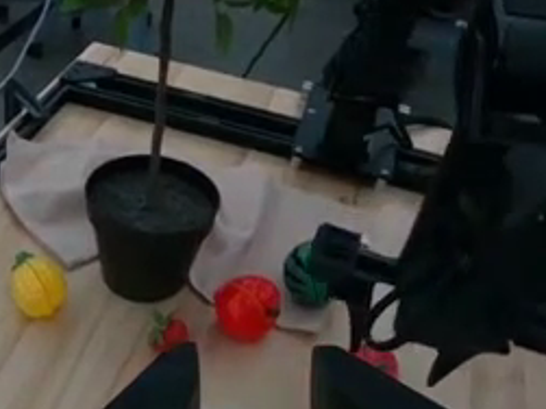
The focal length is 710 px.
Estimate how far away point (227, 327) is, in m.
0.623
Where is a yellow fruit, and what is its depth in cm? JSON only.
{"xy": [38, 277], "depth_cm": 61.3}
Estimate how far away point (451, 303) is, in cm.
43.8
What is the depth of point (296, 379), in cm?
61.7
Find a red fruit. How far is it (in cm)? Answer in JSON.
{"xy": [249, 296], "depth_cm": 61.6}
